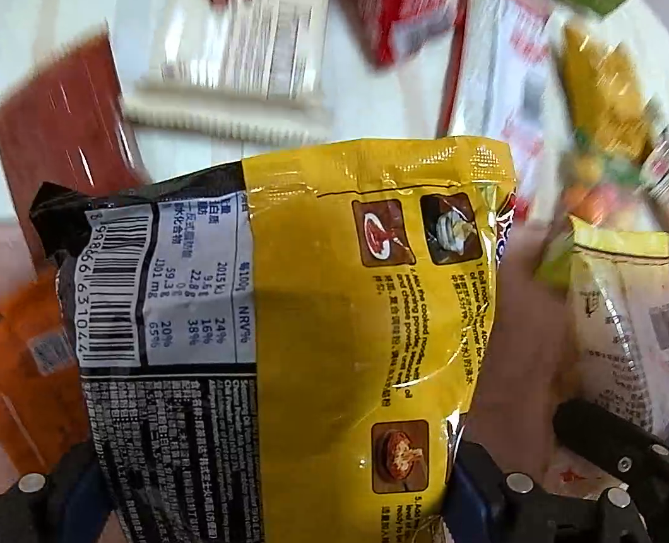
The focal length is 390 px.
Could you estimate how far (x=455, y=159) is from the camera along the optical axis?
82mm

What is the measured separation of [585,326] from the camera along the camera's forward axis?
0.191 m

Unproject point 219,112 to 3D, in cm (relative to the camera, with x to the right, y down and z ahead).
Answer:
(-4.3, -6.3, 13.8)

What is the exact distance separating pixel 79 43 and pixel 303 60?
0.099 meters

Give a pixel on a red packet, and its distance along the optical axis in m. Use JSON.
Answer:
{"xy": [403, 7], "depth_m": 0.159}

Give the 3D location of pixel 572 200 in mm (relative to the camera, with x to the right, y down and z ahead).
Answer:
(133, -40, 183)

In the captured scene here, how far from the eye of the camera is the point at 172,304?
0.066 metres

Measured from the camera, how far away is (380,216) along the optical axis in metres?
0.078

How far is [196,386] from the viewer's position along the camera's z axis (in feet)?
0.216

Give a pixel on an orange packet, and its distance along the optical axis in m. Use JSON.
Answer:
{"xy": [12, 366], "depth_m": 0.118}

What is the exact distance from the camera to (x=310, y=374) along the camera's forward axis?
0.228 feet

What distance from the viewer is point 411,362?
7.3cm

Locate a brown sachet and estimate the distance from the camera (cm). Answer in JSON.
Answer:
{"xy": [62, 114], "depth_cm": 11.9}

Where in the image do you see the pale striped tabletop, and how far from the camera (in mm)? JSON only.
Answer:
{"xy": [88, 0], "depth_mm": 118}

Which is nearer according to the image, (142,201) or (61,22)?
(142,201)

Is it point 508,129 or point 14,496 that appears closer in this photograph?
point 14,496

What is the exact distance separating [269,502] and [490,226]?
75 millimetres

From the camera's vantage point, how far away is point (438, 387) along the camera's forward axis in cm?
7.5

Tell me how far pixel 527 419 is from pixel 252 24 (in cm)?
24.0

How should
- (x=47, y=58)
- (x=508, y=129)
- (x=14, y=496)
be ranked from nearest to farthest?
(x=14, y=496), (x=47, y=58), (x=508, y=129)

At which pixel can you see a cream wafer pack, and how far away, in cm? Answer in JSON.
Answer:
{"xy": [252, 19], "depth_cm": 14.0}

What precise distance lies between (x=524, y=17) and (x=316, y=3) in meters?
0.134

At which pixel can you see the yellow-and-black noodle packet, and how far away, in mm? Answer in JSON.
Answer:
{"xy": [302, 373], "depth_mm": 69}
